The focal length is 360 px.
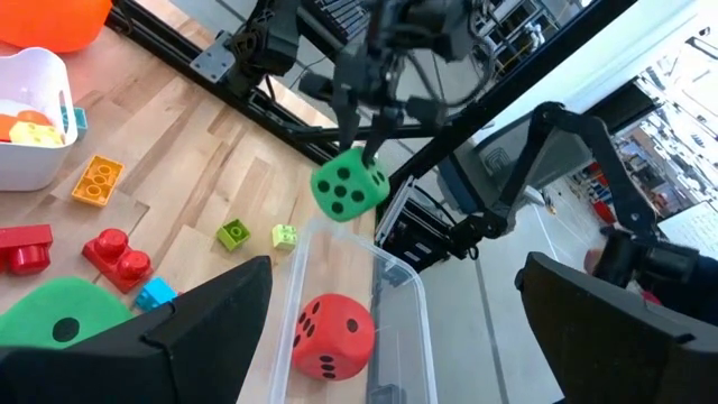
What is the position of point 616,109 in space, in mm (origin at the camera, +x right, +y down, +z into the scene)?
(2617, -988, 3703)

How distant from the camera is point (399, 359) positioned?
18.39 inches

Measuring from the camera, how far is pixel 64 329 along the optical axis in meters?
0.27

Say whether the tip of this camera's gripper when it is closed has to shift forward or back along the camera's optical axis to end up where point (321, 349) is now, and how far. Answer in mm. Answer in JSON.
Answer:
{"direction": "forward", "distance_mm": 310}

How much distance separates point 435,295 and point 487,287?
0.65 meters

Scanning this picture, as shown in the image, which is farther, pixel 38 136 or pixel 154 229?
pixel 154 229

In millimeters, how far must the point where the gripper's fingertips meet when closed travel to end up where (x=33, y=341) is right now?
291

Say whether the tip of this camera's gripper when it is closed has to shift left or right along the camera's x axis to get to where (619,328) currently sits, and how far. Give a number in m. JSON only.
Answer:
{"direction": "right", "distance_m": 0.039}

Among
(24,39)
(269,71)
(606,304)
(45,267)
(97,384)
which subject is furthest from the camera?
(269,71)

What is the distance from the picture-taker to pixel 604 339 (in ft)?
0.24

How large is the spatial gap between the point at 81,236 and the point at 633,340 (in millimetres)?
470

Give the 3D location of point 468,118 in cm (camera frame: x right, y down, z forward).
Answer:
(19.0, -15.6, 65.1)

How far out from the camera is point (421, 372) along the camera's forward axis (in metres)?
0.42

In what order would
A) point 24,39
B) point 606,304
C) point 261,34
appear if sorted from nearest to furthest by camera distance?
point 606,304 → point 24,39 → point 261,34

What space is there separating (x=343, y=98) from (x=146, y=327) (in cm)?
40.7

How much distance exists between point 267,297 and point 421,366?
36.6 centimetres

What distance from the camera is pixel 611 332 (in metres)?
0.07

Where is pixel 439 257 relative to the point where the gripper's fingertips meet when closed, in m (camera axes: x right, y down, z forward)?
(0.180, 0.109, 0.787)

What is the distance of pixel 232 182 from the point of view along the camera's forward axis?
56.3 cm

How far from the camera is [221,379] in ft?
0.25

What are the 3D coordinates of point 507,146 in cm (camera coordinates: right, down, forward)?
(95.2, -38.6, 237.3)

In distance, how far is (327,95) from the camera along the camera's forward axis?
0.47 m

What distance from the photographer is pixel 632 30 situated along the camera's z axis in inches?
122.73

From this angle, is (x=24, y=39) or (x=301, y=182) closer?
(x=24, y=39)

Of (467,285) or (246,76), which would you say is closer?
(246,76)

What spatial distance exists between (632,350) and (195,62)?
71.5 cm

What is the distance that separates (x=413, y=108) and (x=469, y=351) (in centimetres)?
196.8
